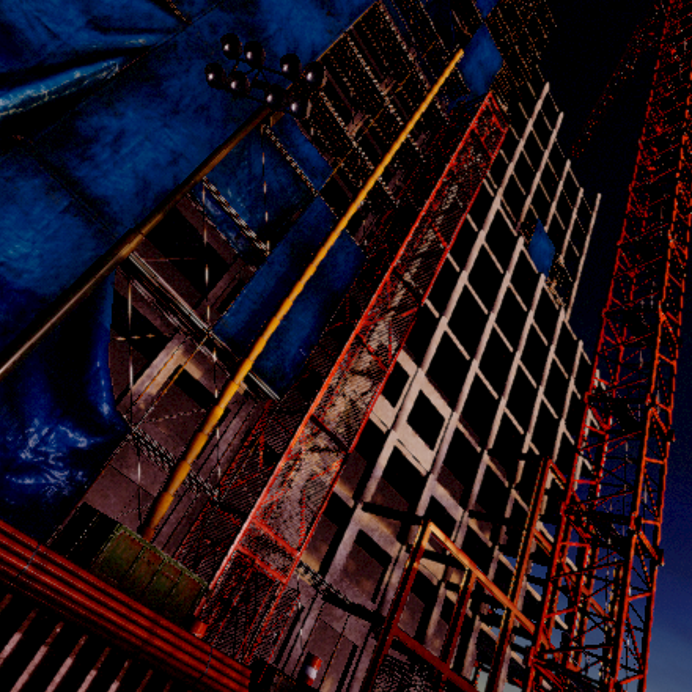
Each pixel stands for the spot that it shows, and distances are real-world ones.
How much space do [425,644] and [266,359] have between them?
1795cm

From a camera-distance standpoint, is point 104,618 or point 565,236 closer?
point 104,618

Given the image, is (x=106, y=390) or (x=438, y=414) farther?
(x=438, y=414)

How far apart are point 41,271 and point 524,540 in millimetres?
25708

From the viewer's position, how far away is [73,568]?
29.4 feet

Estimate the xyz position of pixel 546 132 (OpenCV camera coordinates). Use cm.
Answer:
(2239, -2405, 5486)

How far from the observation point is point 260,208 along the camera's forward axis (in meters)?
19.6

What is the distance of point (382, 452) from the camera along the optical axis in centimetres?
2593

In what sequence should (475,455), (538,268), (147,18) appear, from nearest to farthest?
(147,18)
(475,455)
(538,268)

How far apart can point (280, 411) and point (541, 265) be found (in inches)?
1331

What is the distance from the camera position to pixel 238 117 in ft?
60.4

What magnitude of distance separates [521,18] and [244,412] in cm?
4878

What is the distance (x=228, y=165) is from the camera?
18575 millimetres

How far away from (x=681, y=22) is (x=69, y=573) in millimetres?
56525

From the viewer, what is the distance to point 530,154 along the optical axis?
53500 mm

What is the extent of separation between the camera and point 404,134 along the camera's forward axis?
2489cm

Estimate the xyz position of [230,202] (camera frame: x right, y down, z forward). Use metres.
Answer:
(-4.47, -5.60, 18.68)

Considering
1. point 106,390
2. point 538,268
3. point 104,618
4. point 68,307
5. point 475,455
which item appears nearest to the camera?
point 68,307

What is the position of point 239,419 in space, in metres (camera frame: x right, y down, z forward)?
(-4.22, 2.76, 20.15)

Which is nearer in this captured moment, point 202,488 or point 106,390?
point 106,390

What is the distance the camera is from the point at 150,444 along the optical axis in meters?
16.3

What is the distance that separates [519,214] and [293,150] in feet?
108

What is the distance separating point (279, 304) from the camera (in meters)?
19.0
